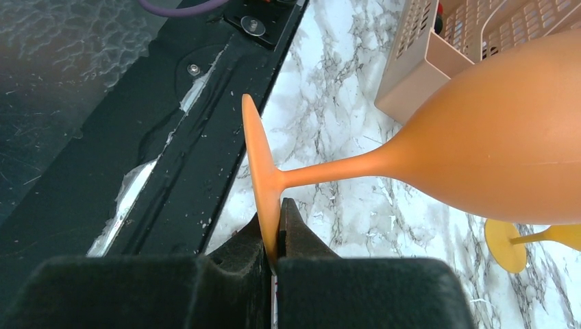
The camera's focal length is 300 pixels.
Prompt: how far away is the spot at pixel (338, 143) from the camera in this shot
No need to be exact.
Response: about 0.34 m

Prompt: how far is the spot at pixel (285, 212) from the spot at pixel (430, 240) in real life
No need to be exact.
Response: about 0.28 m

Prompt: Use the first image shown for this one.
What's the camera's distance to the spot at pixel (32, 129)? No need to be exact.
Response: about 0.22 m

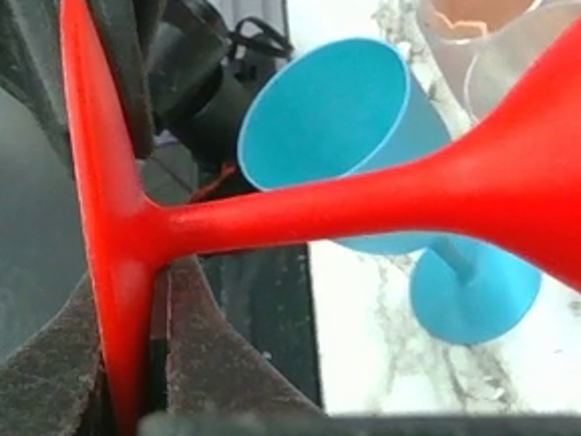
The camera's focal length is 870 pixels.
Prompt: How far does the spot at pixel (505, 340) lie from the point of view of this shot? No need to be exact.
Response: about 0.47 m

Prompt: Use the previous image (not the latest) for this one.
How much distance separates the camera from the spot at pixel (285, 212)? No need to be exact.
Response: about 0.12 m

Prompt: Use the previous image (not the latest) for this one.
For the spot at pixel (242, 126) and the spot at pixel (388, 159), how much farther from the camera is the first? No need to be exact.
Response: about 0.17 m

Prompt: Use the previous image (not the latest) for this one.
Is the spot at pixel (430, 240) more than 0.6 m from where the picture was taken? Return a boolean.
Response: false

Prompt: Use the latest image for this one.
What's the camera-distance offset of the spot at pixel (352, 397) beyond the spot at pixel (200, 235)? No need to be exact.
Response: about 0.38 m

